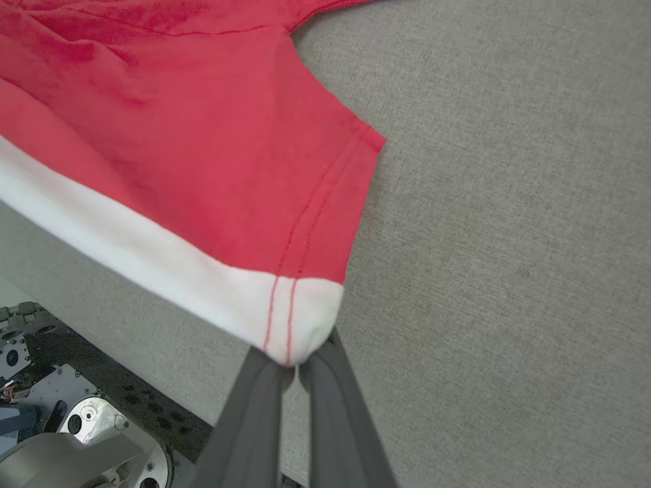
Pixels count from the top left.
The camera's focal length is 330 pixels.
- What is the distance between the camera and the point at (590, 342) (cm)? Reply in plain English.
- Looking through the camera, the point at (590, 342) is about 15.8 cm away.
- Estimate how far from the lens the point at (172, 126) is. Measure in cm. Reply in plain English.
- In camera coordinates, the point at (172, 126) has a depth of 18.0 cm.
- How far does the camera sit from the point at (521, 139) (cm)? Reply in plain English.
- Seen from the camera, the point at (521, 139) lies at a depth of 17.7 cm.
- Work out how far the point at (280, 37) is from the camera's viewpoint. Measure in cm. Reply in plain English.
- The camera sees the point at (280, 37) at a depth of 18.7 cm.
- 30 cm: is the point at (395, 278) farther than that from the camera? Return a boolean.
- False
